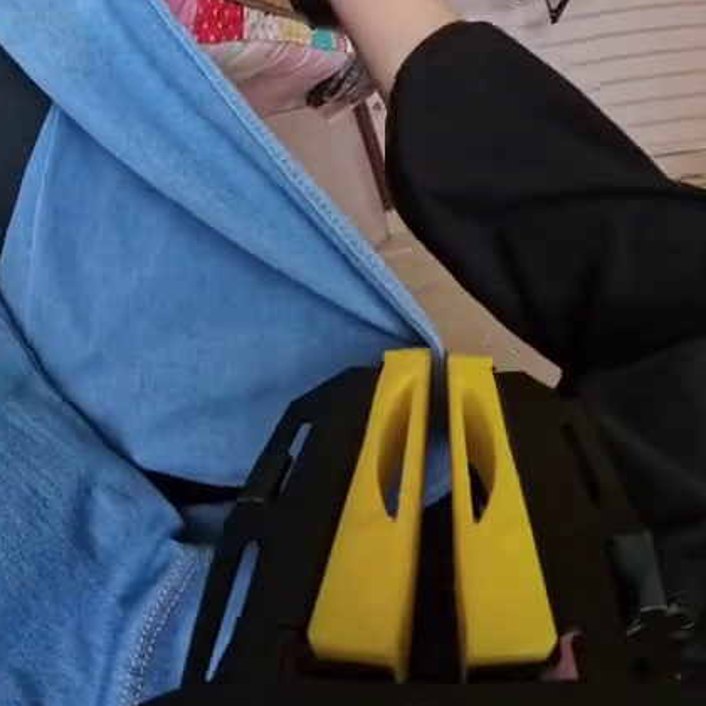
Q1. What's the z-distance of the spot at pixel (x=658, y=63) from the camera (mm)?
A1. Roughly 1728 mm

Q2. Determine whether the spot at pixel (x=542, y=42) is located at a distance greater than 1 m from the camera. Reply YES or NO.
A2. YES

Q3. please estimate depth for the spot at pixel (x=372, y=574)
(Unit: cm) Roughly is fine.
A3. Roughly 7 cm

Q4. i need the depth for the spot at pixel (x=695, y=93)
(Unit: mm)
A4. Roughly 1739 mm

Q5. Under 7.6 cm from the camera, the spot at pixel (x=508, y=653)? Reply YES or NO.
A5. YES

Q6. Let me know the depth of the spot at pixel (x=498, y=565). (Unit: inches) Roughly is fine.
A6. Roughly 3 in

